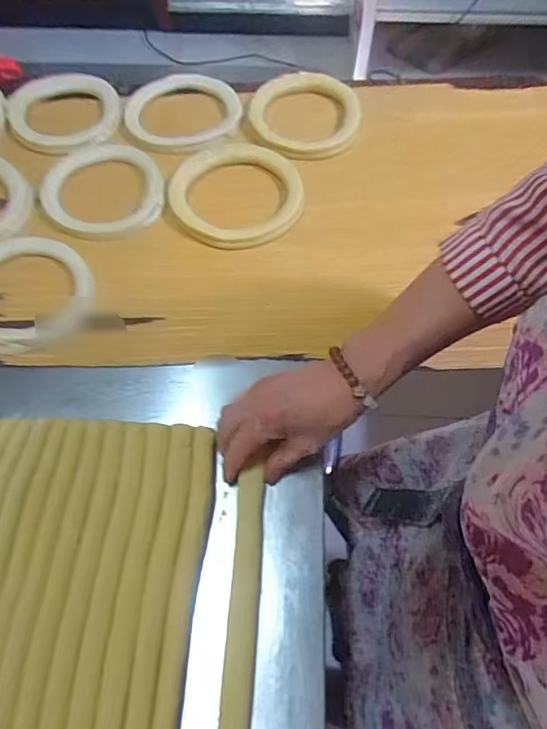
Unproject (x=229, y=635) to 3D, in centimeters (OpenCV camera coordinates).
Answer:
(-3.4, 20.8, 37.4)

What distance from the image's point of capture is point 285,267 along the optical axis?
0.54 meters

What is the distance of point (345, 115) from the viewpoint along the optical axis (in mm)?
656

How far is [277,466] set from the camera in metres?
0.41

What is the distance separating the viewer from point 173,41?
2.19m

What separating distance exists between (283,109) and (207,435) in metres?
0.48

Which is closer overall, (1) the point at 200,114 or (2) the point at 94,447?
(2) the point at 94,447

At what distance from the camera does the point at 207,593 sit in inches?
15.45

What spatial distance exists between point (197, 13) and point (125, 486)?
2.38 metres

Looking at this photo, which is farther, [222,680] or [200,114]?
[200,114]

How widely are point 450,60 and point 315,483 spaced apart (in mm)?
2561

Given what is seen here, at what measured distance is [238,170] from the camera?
60.9cm

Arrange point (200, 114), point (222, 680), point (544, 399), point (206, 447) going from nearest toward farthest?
point (544, 399) < point (222, 680) < point (206, 447) < point (200, 114)

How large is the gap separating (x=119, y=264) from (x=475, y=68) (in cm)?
203.6

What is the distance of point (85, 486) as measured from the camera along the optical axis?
421 mm

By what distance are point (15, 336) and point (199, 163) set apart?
29.4cm

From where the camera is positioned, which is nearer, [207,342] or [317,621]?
[317,621]

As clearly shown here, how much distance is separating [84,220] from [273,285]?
236 millimetres

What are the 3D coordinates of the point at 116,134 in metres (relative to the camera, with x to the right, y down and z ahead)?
(-0.202, -0.296, 0.626)

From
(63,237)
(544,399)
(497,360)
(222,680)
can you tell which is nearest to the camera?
(544,399)

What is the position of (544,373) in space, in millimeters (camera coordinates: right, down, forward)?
(109, 3, 195)

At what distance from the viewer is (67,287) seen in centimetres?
52.4

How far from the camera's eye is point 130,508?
41.6 cm
